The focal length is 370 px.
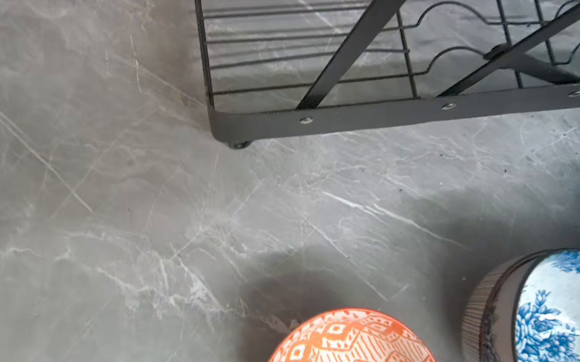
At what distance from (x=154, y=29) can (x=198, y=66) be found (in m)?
0.04

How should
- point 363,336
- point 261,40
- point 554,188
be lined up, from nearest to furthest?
point 363,336 < point 261,40 < point 554,188

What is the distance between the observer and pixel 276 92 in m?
0.29

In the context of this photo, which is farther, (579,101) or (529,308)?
(579,101)

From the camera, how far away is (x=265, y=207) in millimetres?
274

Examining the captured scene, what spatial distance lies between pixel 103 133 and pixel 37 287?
0.10 metres

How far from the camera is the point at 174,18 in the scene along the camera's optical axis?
281 mm

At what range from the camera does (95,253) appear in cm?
24.5

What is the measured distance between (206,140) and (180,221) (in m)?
0.06

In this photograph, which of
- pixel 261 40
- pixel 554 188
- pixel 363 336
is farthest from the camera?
pixel 554 188

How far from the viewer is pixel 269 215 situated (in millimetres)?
273

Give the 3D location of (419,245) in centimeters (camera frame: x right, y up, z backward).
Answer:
(9.8, -4.7, -29.4)

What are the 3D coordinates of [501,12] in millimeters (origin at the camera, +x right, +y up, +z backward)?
(180, 135, -335)

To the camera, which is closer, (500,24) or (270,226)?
(270,226)

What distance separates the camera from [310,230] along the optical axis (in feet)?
0.91

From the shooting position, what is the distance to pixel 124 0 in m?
0.28

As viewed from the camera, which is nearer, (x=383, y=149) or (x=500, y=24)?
(x=383, y=149)

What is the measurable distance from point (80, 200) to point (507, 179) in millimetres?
329

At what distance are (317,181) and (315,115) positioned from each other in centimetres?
6.9

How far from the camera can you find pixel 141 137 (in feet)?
0.86

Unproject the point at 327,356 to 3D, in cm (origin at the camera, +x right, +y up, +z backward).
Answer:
(2.4, -11.1, -25.6)

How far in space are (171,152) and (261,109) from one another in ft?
0.24

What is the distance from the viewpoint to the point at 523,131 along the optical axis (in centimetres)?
33.0
